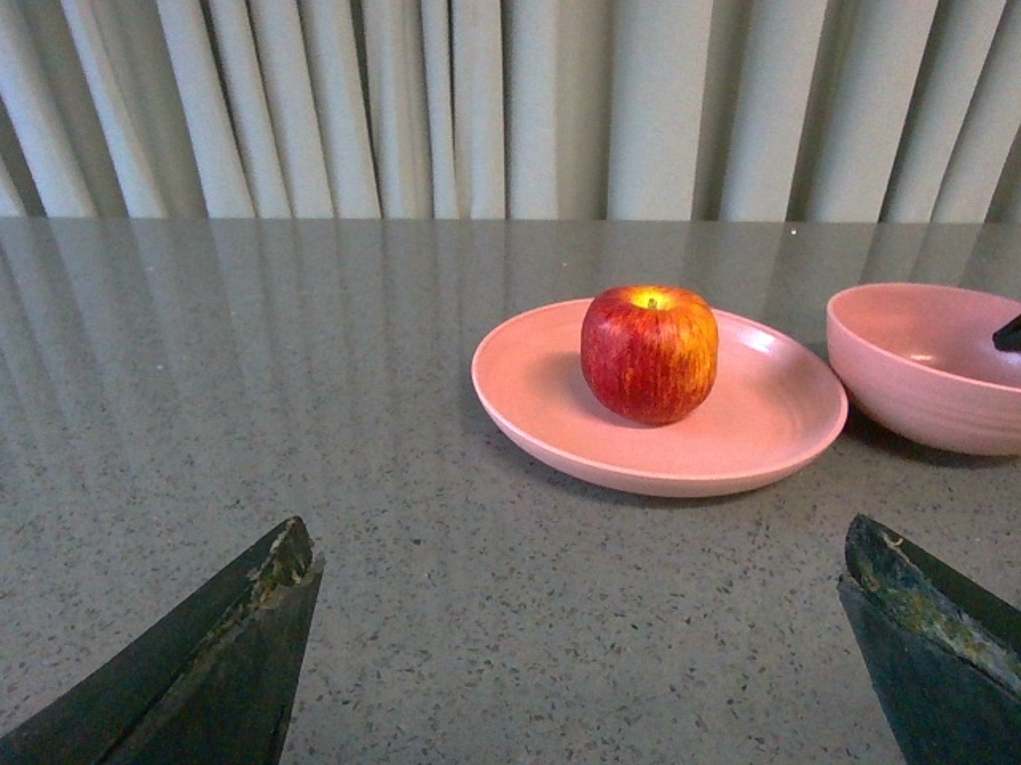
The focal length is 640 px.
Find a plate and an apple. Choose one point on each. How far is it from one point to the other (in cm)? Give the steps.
Plate: pixel (764, 432), depth ≈ 32.3 cm
Apple: pixel (648, 353), depth ≈ 29.5 cm
Offset in the image plane ≈ 7.6 cm
Depth offset = 32.3 − 29.5 = 2.8 cm
Distance = √(offset in the image plane² + depth offset²) = √(7.6² + 2.8²) = 8.1 cm
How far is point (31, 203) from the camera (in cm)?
71.3
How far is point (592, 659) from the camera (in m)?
0.213
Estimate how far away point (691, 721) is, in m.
0.194
